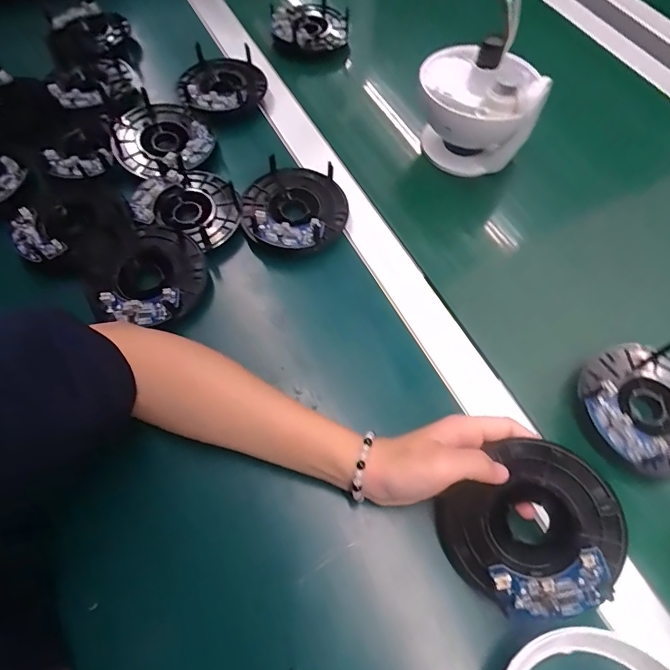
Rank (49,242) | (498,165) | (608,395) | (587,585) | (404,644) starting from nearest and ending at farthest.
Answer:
1. (587,585)
2. (404,644)
3. (608,395)
4. (49,242)
5. (498,165)

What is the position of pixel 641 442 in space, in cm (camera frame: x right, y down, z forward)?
(22.6, 8.0, 33.0)

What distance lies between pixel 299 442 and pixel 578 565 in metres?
0.185

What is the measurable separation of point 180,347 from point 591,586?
0.299m

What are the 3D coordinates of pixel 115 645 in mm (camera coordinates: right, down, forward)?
(-144, 204, 295)

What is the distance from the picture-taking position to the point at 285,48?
1.913 ft

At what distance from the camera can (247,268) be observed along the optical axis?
0.430m

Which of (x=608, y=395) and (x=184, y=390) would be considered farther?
(x=608, y=395)

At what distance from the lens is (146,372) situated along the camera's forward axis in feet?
0.989

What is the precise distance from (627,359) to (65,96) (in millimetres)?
628

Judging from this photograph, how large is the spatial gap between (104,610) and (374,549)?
18.5 cm

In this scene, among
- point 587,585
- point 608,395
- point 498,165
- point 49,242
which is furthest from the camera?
point 498,165

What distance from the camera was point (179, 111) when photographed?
0.493 meters

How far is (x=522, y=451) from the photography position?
0.962 ft

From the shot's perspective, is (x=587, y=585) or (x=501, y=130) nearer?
(x=587, y=585)

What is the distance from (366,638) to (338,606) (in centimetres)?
2.6

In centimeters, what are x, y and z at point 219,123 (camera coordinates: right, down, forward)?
(-12.8, -23.5, 49.7)

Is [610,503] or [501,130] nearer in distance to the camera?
[610,503]

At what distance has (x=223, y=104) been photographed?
1.617 feet

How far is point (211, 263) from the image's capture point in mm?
427

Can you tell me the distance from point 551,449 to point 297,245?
10.38 inches

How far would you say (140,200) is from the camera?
16.80 inches

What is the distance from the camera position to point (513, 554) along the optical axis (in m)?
0.287
